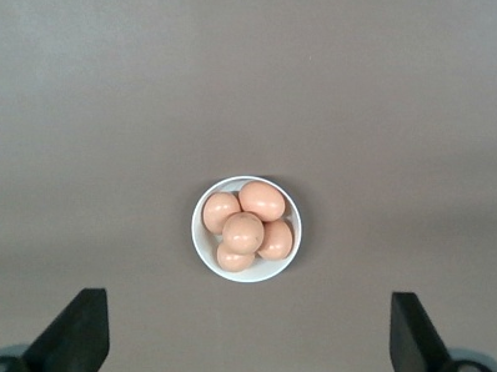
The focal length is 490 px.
Question: Along the direction of approach, how far does the egg @ (261,199) lie ahead of the tips? Answer in a sentence.
Answer: Looking down the gripper's axis, the fingertips are behind the egg @ (261,199) by 341mm.

Question: Approach-axis distance from fingertips to the bowl @ (264,269), please. Answer in a sentence.
Answer: Looking down the gripper's axis, the fingertips are behind the bowl @ (264,269) by 353mm.

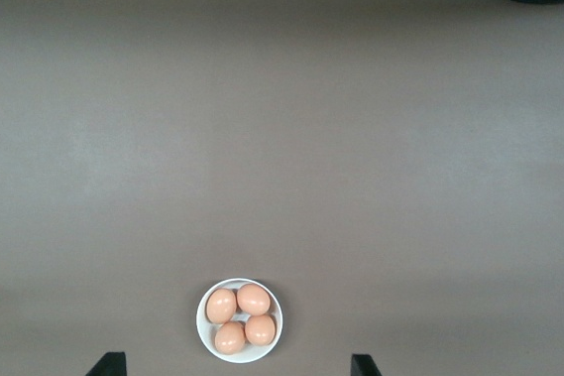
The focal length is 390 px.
Question: Along the direction of approach, how far does the bowl @ (252,352) lie ahead of the tips? Answer in a sentence.
Answer: Looking down the gripper's axis, the fingertips are behind the bowl @ (252,352) by 354mm.

Question: Approach-axis distance from fingertips to the egg @ (221,303), please. Answer in a sentence.
Answer: Looking down the gripper's axis, the fingertips are behind the egg @ (221,303) by 350mm.

